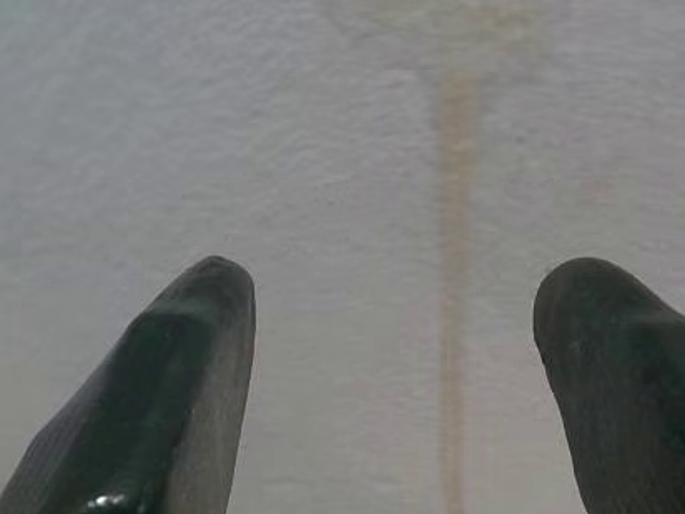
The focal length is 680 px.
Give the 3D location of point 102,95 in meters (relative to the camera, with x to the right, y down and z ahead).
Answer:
(-0.074, -0.050, 0.206)

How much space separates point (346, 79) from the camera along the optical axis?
0.188 m

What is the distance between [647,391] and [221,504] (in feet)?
0.161

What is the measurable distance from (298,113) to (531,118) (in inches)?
2.60

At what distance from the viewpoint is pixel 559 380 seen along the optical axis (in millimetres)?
96

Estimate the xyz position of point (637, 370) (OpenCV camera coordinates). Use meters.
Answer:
(0.031, 0.012, 0.072)

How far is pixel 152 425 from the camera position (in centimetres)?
6.2

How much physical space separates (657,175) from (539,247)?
3.8 cm

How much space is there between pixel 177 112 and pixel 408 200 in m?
0.075

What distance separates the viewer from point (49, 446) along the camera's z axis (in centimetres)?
6.2

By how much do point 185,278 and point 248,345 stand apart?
1.3 cm

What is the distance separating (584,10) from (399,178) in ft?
0.220

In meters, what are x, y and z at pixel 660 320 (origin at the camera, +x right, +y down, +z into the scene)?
(0.036, 0.007, 0.076)

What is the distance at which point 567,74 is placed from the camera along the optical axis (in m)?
0.176

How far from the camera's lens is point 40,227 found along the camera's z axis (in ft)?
0.778

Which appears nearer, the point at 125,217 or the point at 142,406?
the point at 142,406

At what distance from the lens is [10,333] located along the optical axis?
26.8 centimetres

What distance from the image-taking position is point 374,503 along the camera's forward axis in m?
0.276

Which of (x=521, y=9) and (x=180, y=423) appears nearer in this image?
(x=180, y=423)

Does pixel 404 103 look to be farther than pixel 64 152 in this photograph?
No

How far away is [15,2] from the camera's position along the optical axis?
0.644 feet

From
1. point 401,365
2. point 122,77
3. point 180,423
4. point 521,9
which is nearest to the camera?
point 180,423

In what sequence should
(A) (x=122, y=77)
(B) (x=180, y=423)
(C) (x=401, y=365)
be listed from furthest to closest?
1. (C) (x=401, y=365)
2. (A) (x=122, y=77)
3. (B) (x=180, y=423)
